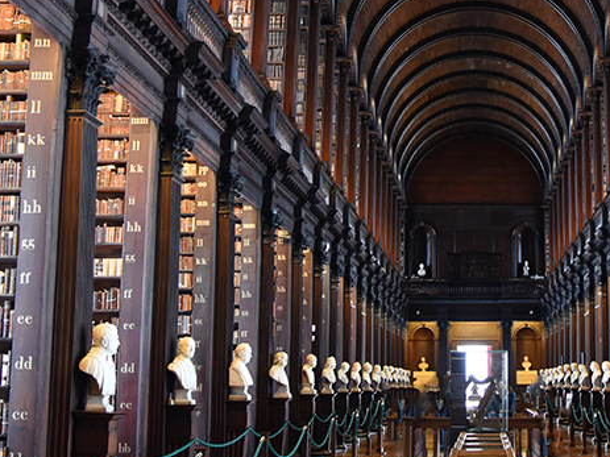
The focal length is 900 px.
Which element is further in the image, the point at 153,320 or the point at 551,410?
the point at 551,410

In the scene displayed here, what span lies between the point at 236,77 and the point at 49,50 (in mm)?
3607

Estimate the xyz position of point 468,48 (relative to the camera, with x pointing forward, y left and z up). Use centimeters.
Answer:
(2849, -523, 579)

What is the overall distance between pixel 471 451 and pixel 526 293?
27.3 metres

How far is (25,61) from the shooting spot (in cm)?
708

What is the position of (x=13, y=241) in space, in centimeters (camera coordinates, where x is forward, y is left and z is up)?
(675, 198, -10)

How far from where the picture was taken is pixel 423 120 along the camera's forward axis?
33299 mm

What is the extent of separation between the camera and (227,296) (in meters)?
9.39

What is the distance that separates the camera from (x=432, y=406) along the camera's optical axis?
16266mm

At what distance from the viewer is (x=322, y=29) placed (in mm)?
17904

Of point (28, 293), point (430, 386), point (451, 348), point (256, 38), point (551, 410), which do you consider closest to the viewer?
point (28, 293)

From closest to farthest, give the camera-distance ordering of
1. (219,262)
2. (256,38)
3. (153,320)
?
(153,320), (219,262), (256,38)

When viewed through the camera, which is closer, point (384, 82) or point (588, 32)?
point (588, 32)

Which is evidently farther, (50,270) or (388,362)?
(388,362)

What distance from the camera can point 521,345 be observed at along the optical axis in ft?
106

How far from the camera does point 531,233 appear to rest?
34432 millimetres

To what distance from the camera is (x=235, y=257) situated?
1050cm

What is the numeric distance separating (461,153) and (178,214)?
28.8 metres

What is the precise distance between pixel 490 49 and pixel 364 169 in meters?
7.46

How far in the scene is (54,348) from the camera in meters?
6.15

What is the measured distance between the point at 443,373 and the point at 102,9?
82.7 ft

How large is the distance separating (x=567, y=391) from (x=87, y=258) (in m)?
18.5

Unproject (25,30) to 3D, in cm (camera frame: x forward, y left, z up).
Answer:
(710, 197, 143)
